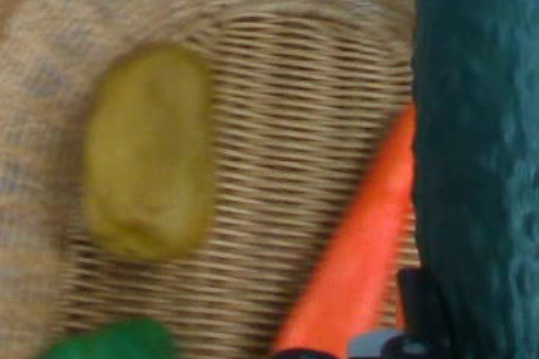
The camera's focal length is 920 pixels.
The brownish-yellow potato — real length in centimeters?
8.7

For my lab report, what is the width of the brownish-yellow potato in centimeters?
5.0

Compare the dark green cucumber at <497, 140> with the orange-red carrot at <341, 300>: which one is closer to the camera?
dark green cucumber

